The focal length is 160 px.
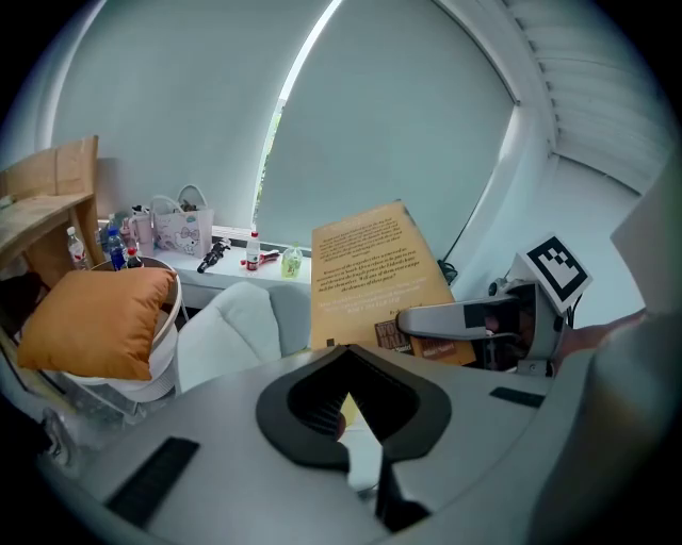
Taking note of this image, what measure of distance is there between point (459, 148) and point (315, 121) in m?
1.063

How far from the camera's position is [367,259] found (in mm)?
197

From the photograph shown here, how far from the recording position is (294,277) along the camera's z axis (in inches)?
33.45

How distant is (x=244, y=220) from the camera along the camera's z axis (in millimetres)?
849

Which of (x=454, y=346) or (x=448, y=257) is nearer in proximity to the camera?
(x=454, y=346)

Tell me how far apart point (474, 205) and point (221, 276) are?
2.086 metres

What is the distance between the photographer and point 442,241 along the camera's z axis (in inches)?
54.11

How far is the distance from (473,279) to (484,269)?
0.208 metres

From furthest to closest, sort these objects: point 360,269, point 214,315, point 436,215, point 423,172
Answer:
point 436,215
point 423,172
point 214,315
point 360,269

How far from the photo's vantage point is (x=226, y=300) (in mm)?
435

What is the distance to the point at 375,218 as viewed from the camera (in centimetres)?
22.8

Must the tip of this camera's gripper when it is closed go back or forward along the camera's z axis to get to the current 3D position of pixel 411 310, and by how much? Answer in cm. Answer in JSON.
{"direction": "forward", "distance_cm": 2.0}

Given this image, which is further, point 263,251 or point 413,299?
point 263,251

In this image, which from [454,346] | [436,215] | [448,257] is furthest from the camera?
[448,257]

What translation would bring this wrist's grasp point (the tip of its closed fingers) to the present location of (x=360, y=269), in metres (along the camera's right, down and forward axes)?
(0.013, -0.053, 0.082)

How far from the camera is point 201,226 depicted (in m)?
0.654

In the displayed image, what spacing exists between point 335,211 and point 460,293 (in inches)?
68.48

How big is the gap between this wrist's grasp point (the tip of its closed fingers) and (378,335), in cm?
4.6

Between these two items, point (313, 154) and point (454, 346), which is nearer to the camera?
point (454, 346)

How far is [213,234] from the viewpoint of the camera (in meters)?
0.775

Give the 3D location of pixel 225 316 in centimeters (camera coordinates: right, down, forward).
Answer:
(-35.6, 14.2, 41.5)

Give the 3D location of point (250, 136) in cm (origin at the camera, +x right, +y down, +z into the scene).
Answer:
(-45.6, -66.2, 59.7)

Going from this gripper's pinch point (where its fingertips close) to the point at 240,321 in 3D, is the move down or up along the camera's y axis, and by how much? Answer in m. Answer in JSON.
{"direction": "down", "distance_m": 0.114}

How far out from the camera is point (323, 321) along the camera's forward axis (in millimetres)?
170

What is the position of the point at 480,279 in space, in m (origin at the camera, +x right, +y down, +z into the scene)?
(1.753, 0.123, 1.695)

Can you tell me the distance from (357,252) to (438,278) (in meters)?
0.102

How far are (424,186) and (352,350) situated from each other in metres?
1.232
